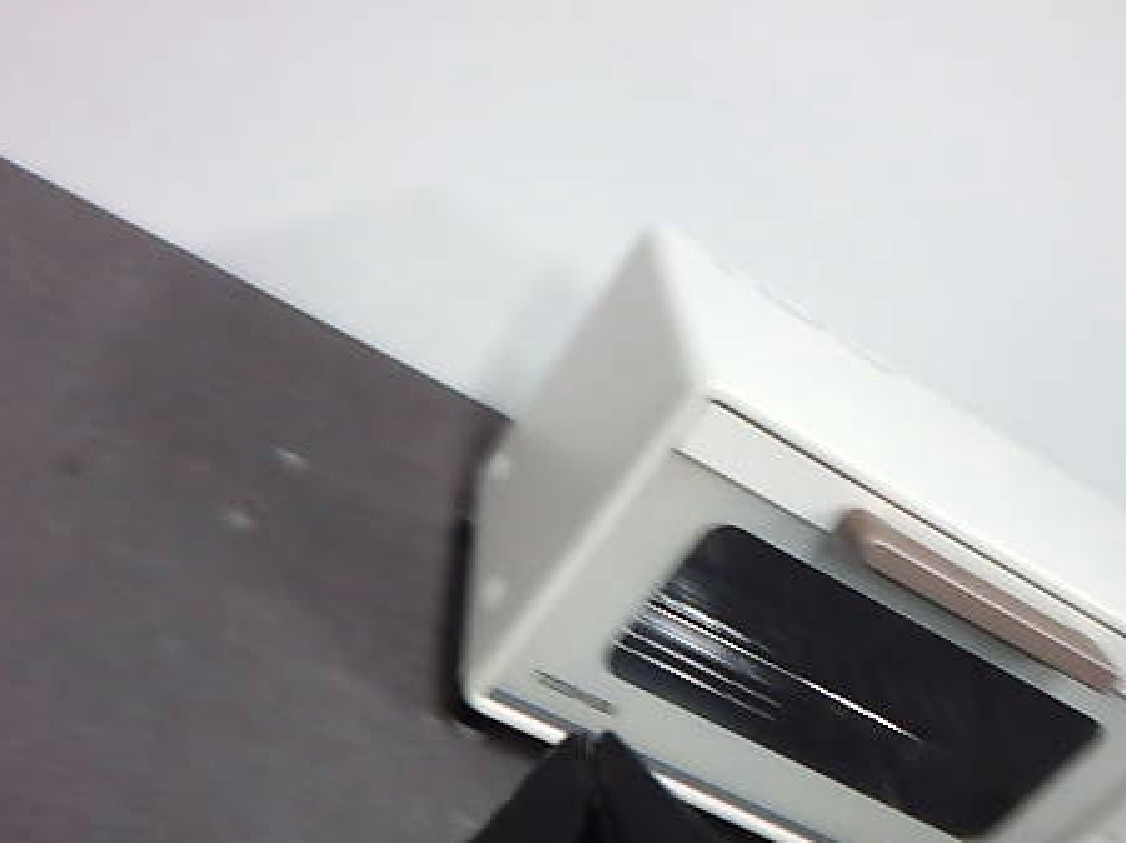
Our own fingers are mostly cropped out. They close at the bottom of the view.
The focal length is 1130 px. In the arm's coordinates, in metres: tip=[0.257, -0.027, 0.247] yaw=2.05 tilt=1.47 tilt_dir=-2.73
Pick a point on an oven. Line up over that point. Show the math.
Oven: pixel (872, 644)
Spot straight below the gripper: below the image
Gap right in the image ≈ 0.196 m
Gap up in the image ≈ 0.308 m
Image right, in the arm's axes = (cos(yaw), sin(yaw)) = (cos(2.05), sin(2.05)) = (-0.461, 0.887)
Image up, in the arm's axes = (-sin(yaw), cos(yaw)) = (-0.887, -0.461)
Move = gap right × image right + gap up × image up = 0.196 × (-0.461, 0.887) + 0.308 × (-0.887, -0.461) = (-0.364, 0.032) m
Target = tip + move = (0.257, -0.027) + (-0.364, 0.032) = (-0.107, 0.005) m
Distance to move = √((-0.364)² + 0.032²) = 0.365 m
Lined up already (within 0.02 m)? 0.365 ≥ 0.02, so no
